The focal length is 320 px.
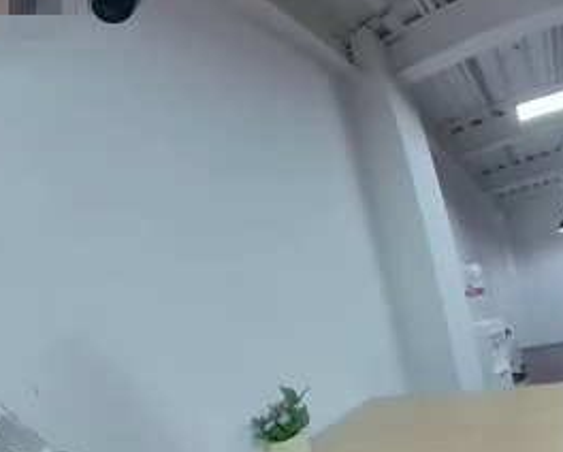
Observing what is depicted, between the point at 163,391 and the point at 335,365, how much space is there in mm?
668

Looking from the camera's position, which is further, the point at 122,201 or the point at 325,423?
the point at 325,423

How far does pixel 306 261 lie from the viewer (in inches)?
49.21

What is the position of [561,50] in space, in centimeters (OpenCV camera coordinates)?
(211.0, -165.7, 202.4)

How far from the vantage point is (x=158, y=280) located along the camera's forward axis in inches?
33.05

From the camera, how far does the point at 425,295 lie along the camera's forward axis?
153.7cm

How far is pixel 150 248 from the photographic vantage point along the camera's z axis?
861 mm

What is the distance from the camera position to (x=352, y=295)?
4.522 feet

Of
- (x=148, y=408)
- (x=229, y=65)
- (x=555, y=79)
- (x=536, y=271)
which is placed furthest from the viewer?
(x=536, y=271)

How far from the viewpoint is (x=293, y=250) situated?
4.010 feet

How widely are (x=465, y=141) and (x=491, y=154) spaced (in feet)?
3.109

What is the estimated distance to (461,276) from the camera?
1.825 meters

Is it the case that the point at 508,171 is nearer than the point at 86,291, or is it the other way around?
the point at 86,291

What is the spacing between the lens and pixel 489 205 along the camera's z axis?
4260 millimetres

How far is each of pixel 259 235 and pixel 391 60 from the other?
66.13 inches

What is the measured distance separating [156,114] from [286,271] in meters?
0.651

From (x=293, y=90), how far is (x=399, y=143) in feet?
2.078

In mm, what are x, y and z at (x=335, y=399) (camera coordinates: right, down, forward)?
(180, 642, 1077)

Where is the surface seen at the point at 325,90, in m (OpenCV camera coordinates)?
(0.212, -0.752, 1.819)

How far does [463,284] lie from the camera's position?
1.806m

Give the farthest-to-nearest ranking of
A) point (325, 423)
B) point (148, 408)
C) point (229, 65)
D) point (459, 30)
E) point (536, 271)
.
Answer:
point (536, 271) → point (459, 30) → point (229, 65) → point (325, 423) → point (148, 408)

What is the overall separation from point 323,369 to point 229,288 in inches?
18.30

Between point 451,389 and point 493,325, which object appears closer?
point 451,389
